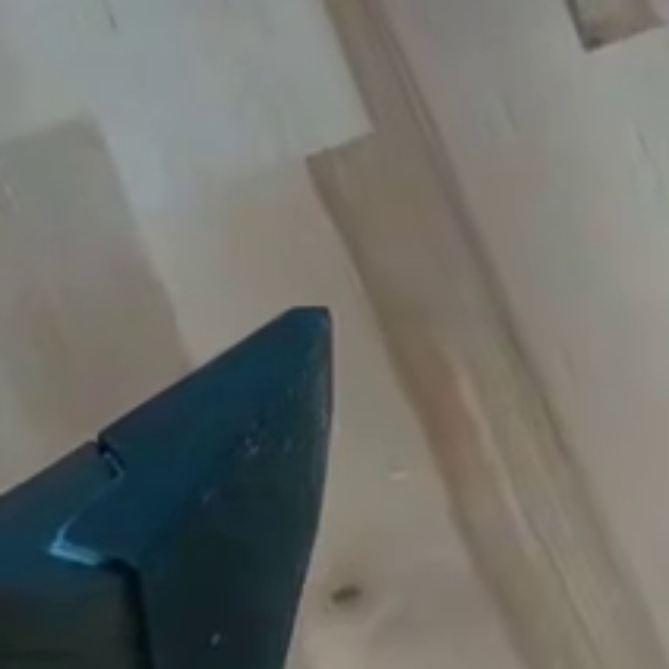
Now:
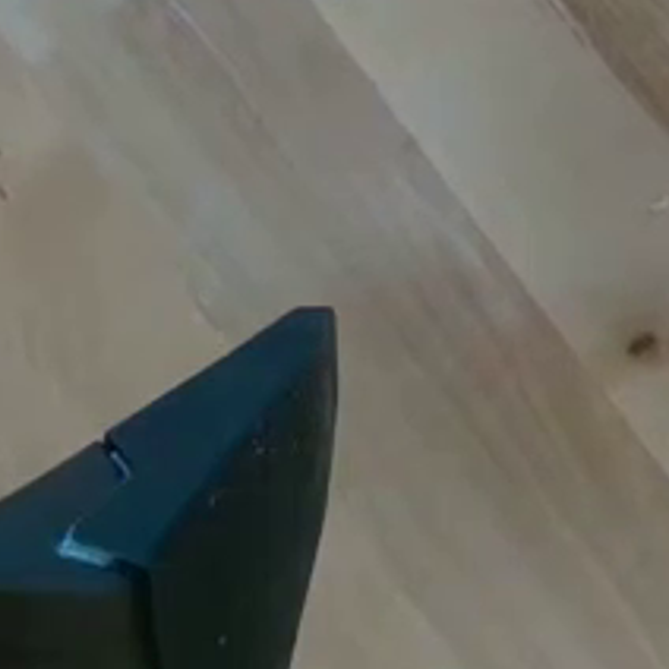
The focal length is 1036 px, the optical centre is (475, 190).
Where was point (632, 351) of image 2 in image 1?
[335, 599]
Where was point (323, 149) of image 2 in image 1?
[104, 352]
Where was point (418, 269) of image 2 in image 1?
hidden
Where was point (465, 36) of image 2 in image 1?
[266, 284]
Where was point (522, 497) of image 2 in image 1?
out of view
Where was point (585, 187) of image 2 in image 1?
[333, 446]
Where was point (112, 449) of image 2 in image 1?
on the gripper
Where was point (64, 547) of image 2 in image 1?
on the gripper
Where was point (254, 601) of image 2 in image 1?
on the gripper
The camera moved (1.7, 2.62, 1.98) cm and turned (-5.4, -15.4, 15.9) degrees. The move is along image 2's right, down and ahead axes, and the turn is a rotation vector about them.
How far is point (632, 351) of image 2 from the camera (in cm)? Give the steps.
In image 1: (335, 599)
Lens distortion: small
With the camera's turn undone = (335, 599) rotated by (5.4, 15.4, -15.9) degrees = (714, 479)
Disparity in y = 479 − 351 = 128 px
Pixels from centre = 479 − 190 = 289 px
Depth = (focal length × move down − pixels from centre × move ahead) / disparity = (1036 × 2.62 − 289 × 1.98) / 128 = (2714.32 − 572.22) / 128 = 2142.1 / 128 = 16.7 cm
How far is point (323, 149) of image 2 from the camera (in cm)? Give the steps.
In image 1: (104, 352)
Lens distortion: small
With the camera's turn undone = (104, 352) rotated by (5.4, 15.4, -15.9) degrees = (437, 300)
Disparity in y = 300 − 149 = 151 px
Pixels from centre = 300 − 190 = 110 px
Depth = (focal length × move down − pixels from centre × move ahead) / disparity = (1036 × 2.62 − 110 × 1.98) / 151 = (2714.32 − 217.8) / 151 = 2496.52 / 151 = 16.5 cm
